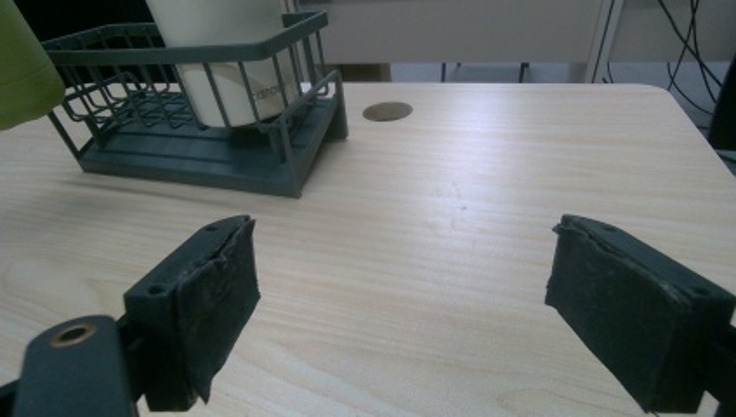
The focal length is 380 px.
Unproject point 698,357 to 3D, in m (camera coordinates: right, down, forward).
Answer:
(0.056, 0.025, 0.064)

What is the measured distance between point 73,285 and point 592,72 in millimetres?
1581

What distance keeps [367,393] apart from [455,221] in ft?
0.38

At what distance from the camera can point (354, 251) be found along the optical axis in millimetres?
219

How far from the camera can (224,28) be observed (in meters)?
0.23

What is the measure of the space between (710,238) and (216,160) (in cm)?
31.7

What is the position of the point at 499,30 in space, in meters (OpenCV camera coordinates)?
(0.489, -0.660, 1.394)

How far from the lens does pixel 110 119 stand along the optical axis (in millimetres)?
342

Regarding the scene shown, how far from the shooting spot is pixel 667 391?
0.07 m

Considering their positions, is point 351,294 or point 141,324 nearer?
point 141,324

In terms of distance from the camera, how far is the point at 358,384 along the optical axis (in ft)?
0.50

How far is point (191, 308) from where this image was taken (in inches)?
2.62

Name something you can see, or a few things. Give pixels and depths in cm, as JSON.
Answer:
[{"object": "small round brown grommet", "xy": [387, 112], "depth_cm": 38.0}]

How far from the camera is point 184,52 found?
0.748ft

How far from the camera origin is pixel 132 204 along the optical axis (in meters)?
0.29

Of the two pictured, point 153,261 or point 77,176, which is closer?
point 153,261

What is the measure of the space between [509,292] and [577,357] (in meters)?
0.04

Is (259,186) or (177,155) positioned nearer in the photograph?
(259,186)
